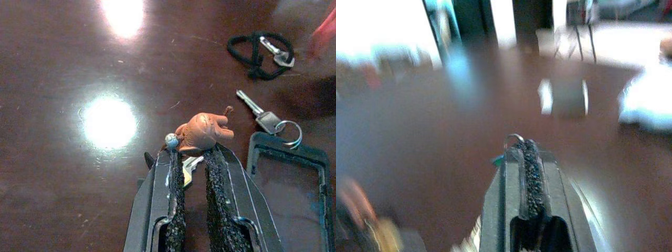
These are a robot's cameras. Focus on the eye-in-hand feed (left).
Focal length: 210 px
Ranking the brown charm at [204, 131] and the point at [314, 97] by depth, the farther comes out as the point at [314, 97].
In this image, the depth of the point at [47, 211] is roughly 0.129 meters.
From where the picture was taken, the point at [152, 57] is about 0.193 meters away.
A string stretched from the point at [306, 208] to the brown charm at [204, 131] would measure 0.115 meters.
